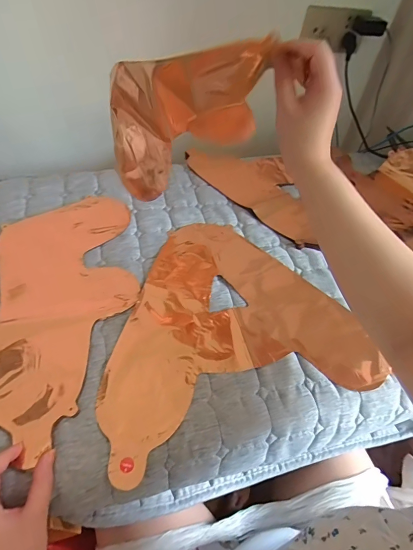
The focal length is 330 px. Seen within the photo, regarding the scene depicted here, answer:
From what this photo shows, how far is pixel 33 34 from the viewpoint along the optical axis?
69.1 cm

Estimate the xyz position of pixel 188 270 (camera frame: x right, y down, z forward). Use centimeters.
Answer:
(-3.0, -0.8, 55.1)

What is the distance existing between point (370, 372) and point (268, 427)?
17.0cm

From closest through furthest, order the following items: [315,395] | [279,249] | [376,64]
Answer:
1. [315,395]
2. [279,249]
3. [376,64]

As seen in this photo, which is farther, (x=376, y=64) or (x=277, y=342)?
(x=376, y=64)

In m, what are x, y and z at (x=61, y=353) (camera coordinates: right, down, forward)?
(-0.191, 0.104, 0.437)

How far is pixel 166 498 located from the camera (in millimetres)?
461

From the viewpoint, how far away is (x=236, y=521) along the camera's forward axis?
537 mm

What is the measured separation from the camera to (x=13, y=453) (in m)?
0.35

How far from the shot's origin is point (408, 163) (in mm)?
738

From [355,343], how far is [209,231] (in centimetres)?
31.1

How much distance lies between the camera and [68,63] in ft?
2.40

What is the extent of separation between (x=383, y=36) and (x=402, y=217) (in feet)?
1.53

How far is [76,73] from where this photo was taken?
2.457 feet

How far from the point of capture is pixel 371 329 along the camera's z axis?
1.244 ft

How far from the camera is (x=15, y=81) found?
0.74m

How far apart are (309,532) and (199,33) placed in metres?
1.26

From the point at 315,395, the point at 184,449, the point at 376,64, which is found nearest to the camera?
the point at 184,449

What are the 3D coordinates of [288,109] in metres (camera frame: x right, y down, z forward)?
(0.088, -0.178, 0.357)

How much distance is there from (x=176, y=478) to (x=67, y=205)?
49.1cm

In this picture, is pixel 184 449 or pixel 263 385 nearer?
pixel 184 449

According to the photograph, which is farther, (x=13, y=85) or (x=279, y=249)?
(x=13, y=85)

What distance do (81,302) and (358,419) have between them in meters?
0.42
